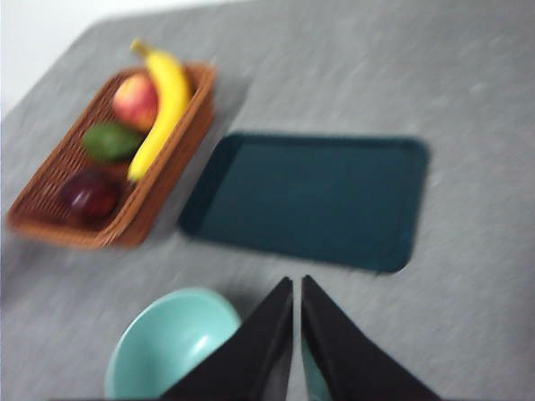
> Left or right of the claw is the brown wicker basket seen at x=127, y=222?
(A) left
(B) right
A
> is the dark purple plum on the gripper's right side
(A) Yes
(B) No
B
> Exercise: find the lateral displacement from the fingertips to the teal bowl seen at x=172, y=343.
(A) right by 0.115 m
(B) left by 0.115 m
B
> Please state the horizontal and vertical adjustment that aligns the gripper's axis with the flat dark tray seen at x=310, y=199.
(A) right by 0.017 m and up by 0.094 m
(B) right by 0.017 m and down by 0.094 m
B
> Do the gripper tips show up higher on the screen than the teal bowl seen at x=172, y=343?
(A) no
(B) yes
B
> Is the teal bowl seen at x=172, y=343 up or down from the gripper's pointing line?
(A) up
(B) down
B
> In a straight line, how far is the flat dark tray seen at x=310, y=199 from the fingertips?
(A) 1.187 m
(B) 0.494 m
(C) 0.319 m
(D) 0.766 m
C
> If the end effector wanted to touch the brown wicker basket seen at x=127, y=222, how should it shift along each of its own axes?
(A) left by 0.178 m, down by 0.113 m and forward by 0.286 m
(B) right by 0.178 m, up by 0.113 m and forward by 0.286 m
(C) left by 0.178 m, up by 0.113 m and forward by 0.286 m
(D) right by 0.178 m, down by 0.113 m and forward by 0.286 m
A
